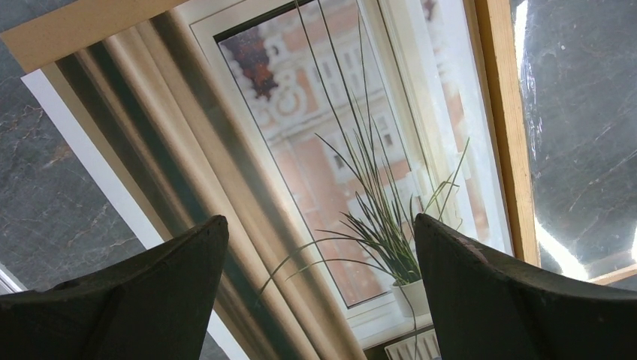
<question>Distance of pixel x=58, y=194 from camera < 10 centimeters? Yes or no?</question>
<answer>No</answer>
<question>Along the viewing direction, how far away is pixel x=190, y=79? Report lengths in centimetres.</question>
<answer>22.7 centimeters</answer>
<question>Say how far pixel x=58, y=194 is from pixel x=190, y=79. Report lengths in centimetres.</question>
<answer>14.1 centimeters</answer>
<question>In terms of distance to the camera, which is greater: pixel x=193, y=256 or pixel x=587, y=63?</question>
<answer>Pixel x=587, y=63</answer>
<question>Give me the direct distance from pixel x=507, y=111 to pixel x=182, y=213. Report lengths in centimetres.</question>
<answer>26.6 centimeters</answer>
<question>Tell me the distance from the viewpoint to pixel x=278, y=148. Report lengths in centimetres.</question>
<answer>25.0 centimeters</answer>
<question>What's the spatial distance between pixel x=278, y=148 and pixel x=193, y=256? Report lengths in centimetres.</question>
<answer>15.1 centimeters</answer>
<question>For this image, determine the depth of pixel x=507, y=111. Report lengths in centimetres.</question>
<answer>24.2 centimeters</answer>
